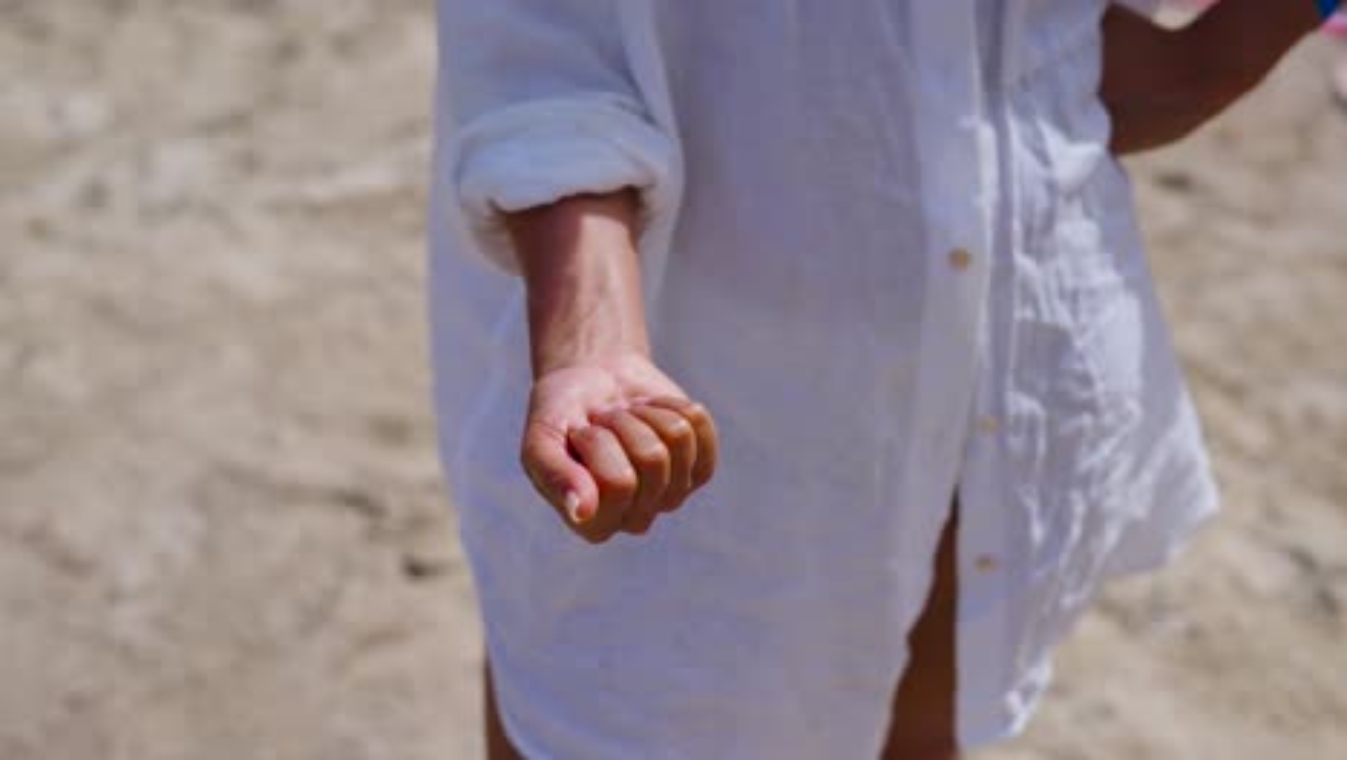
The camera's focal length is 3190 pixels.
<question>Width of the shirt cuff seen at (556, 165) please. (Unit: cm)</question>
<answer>Around 10.5 centimeters</answer>
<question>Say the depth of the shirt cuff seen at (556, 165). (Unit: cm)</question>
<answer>Around 151.5 centimeters</answer>
